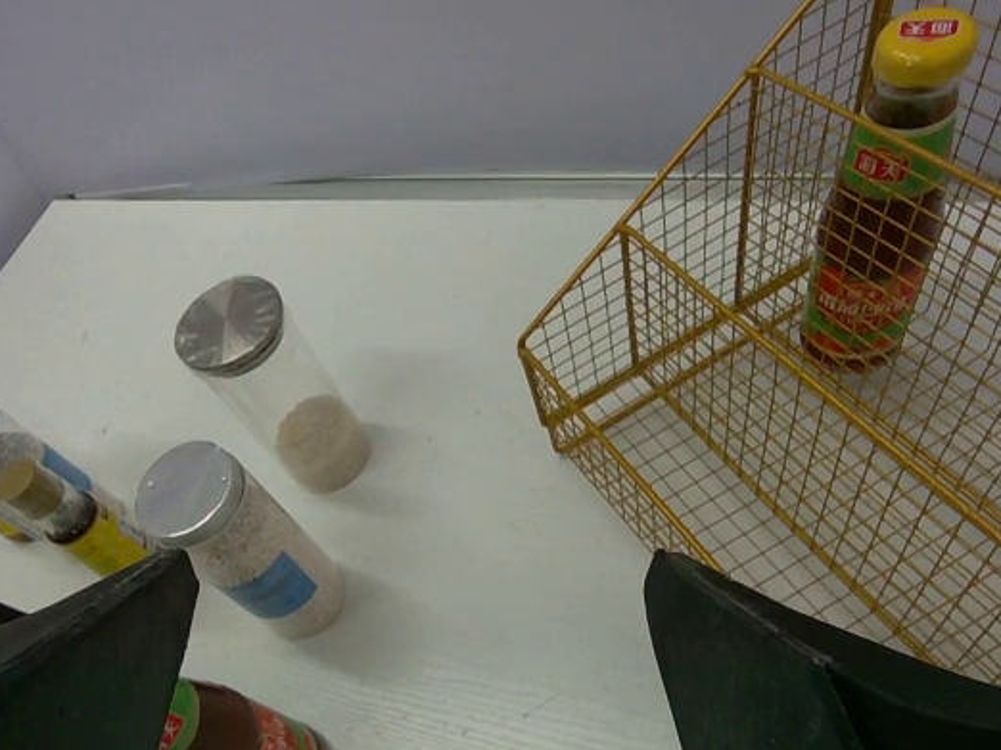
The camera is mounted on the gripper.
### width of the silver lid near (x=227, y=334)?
6.6 centimetres, roughly.

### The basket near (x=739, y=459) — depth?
Around 43.8 centimetres.

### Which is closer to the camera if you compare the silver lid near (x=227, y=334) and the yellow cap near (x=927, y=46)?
Should be the yellow cap.

